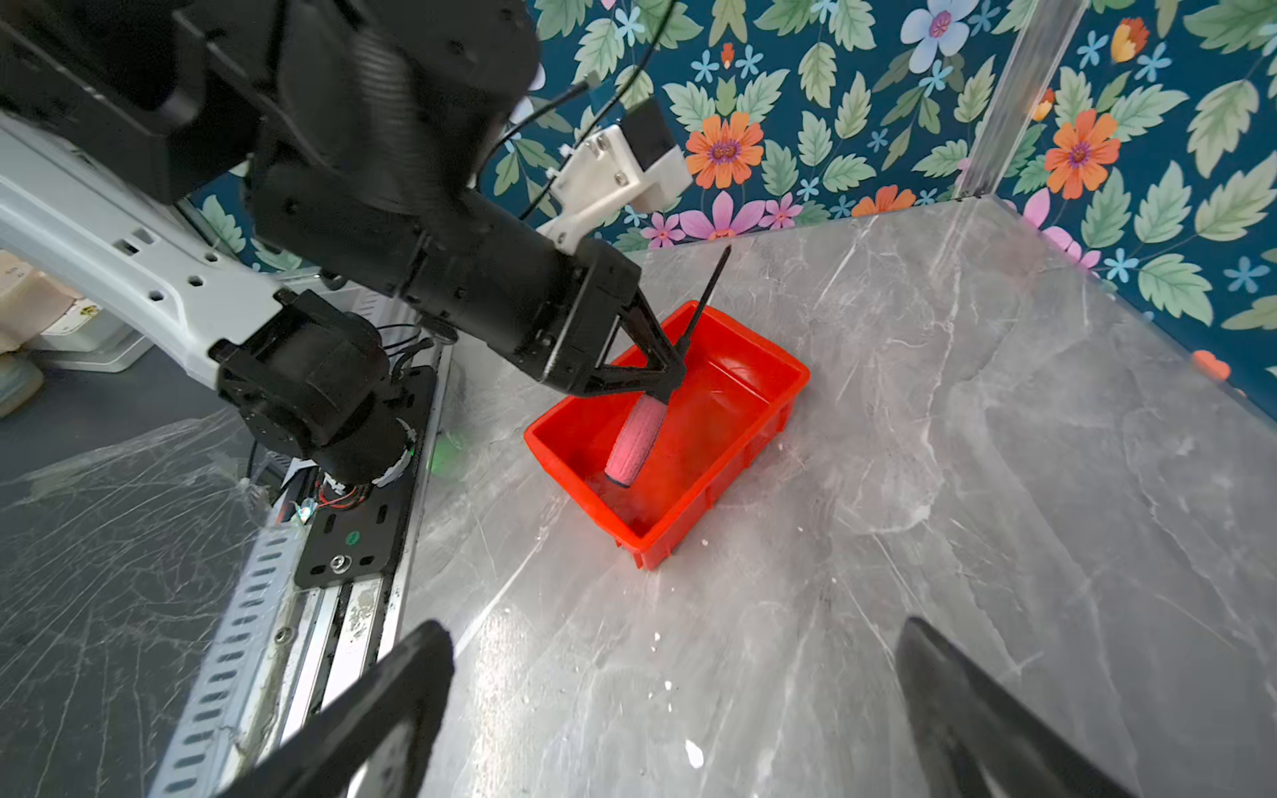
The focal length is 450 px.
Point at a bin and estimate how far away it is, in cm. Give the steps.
Pixel: (755, 427)
Edges: (580, 507), (766, 339)
Span in pixels = sqrt((766 - 580)^2 + (507 - 339)^2) = 251 px
Actual span ≈ 18.9 cm
Depth = focal length * actual span / span in pixels = 450 * 18.9 / 251 = 33.9 cm
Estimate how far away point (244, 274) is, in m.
0.273
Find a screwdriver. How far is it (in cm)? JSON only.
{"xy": [636, 436], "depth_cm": 28.2}
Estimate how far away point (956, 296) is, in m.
0.480
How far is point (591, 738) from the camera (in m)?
0.269
